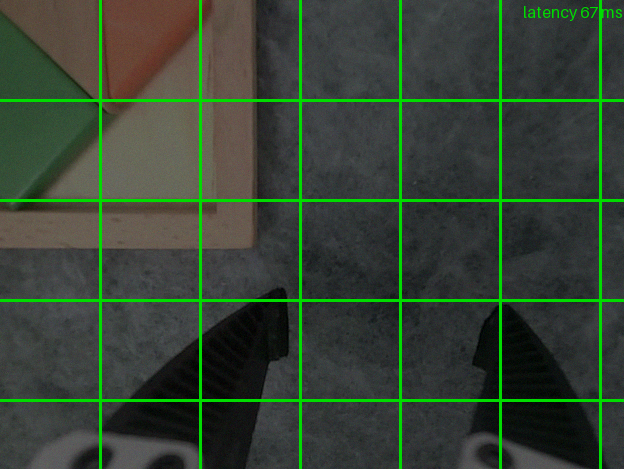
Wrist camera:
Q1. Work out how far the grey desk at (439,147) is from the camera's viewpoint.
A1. The range from the camera to the grey desk at (439,147) is 12.7 cm.

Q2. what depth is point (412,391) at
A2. Point (412,391) sits 14.2 cm from the camera.

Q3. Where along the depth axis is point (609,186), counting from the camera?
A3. From the look of it, point (609,186) is 13.2 cm from the camera.

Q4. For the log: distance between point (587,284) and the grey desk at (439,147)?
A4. The distance separating point (587,284) and the grey desk at (439,147) is roughly 6.5 cm.

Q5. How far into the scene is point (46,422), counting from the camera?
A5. The image puts point (46,422) at a depth of 13.8 cm.

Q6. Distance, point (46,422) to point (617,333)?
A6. The distance from point (46,422) to point (617,333) is 18.3 cm.

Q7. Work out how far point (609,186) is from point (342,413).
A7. The Euclidean distance from point (609,186) to point (342,413) measures 10.7 cm.

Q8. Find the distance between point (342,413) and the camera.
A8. Point (342,413) has a depth from the camera of 14.2 cm.

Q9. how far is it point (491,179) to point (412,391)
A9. Between point (491,179) and point (412,391), the distance is 7.0 cm.

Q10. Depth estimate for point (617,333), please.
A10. From the look of it, point (617,333) is 14.2 cm from the camera.

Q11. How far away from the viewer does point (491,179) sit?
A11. Point (491,179) appears at a camera distance of 13.0 cm.

